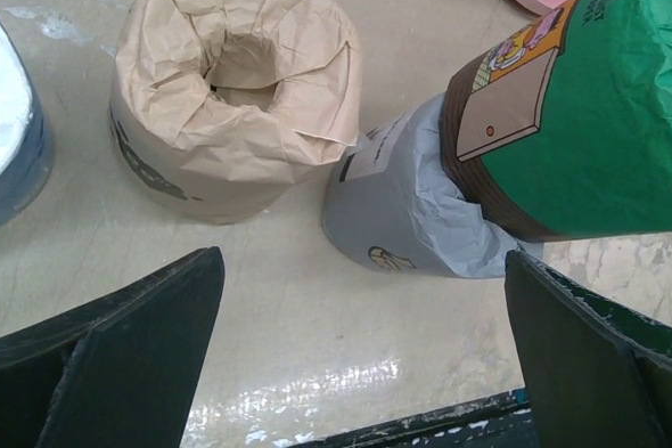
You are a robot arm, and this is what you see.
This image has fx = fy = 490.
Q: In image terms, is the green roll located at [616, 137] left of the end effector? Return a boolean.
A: False
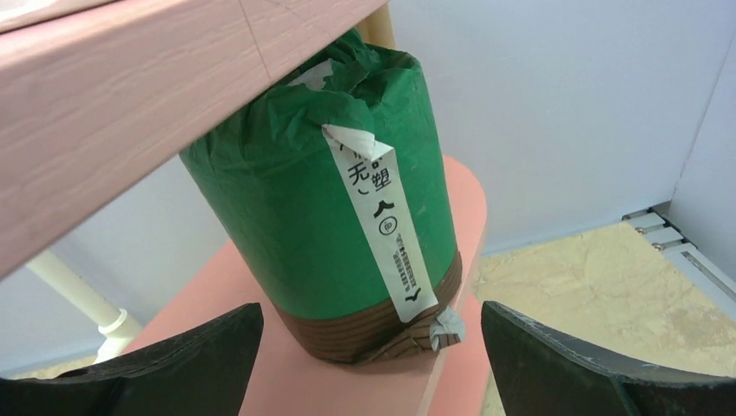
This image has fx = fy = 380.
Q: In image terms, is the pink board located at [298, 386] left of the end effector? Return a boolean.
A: True
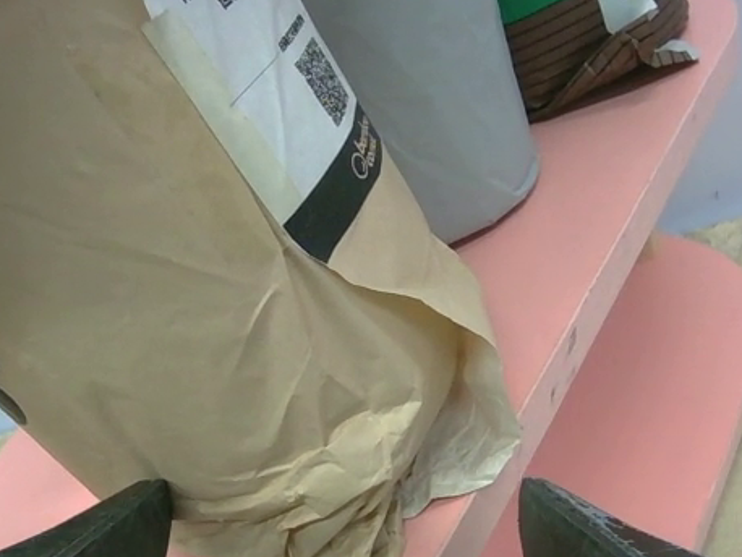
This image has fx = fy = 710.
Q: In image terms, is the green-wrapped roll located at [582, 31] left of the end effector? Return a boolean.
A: False
